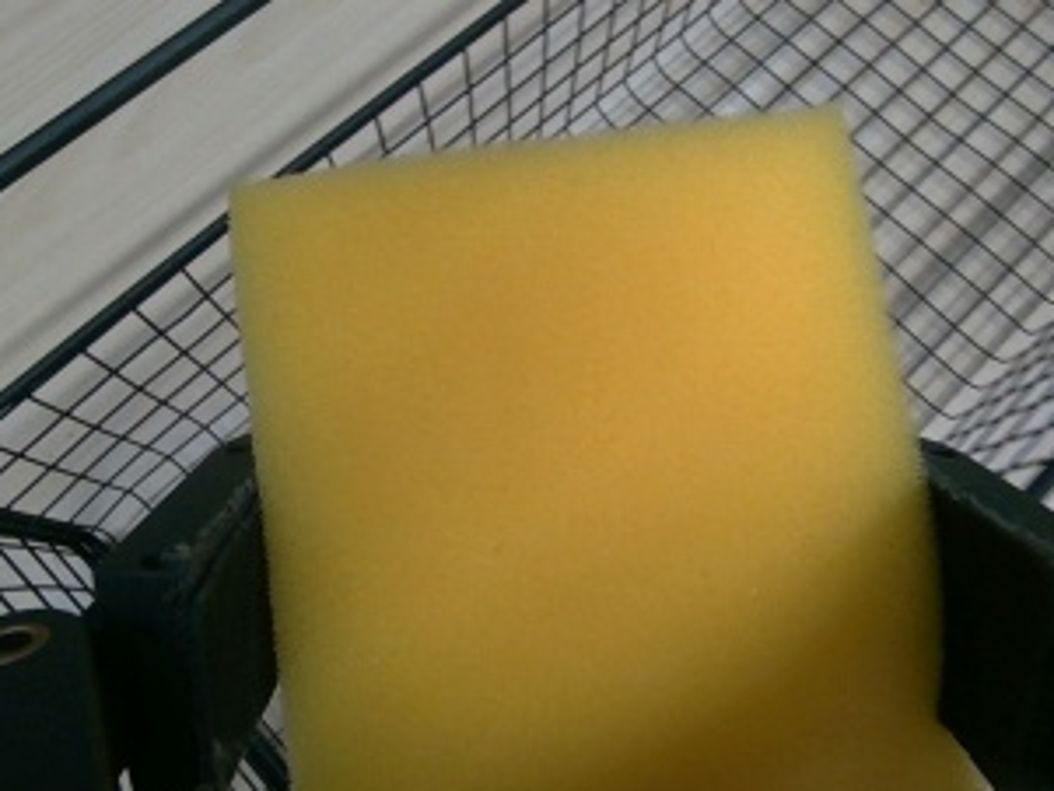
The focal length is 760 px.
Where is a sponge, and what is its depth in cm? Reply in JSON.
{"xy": [576, 474], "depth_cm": 7.7}
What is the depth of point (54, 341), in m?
0.23
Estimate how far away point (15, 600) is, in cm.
20.8
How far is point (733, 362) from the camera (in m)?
0.08
